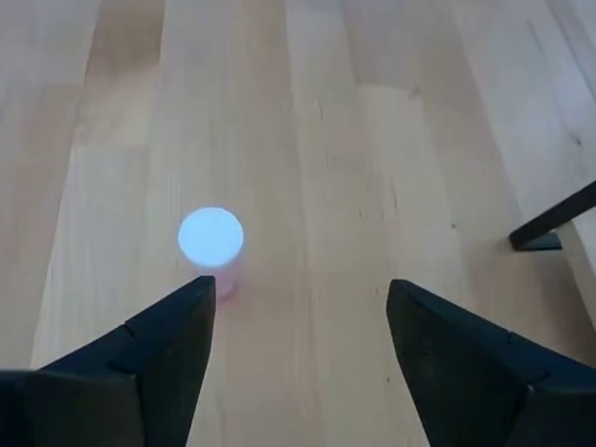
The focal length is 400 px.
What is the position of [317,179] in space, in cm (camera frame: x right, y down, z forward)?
(1.2, -2.8, 25.6)

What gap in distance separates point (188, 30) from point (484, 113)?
0.23 m

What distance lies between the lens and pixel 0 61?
0.26 metres

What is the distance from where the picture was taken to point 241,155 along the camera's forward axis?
25.4 cm

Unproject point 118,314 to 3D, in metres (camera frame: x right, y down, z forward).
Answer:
(-0.093, 0.047, 0.200)

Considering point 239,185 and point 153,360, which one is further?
point 239,185

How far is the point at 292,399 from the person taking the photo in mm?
198

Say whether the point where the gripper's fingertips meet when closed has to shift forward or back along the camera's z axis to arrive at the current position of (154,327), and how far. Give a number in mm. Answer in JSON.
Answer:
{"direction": "back", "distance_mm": 37}

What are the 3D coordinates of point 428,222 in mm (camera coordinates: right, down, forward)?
(81, 0, 256)

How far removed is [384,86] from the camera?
0.30 metres

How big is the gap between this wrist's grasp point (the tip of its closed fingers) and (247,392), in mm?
110

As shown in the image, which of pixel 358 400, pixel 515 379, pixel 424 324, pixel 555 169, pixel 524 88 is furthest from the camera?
pixel 524 88

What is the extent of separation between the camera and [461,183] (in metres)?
0.27

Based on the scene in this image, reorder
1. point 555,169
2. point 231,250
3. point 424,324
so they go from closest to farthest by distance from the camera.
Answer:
point 424,324 → point 231,250 → point 555,169

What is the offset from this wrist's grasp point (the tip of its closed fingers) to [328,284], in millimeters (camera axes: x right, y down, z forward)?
(15, 14, 118)

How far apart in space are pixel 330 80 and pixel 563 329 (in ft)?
0.71

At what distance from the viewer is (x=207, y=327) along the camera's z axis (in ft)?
0.29

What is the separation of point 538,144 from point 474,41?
10.4cm

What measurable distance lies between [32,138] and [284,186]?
159 millimetres

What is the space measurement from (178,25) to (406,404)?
0.962ft

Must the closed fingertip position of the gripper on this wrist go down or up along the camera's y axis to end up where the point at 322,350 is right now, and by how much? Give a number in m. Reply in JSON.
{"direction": "down", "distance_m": 0.046}

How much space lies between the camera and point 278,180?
25.1cm

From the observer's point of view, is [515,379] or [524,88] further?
[524,88]

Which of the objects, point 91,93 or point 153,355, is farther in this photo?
point 91,93

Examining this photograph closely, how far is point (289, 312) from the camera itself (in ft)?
0.71

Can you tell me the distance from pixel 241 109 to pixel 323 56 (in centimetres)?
8.2

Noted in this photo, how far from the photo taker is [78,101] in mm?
252
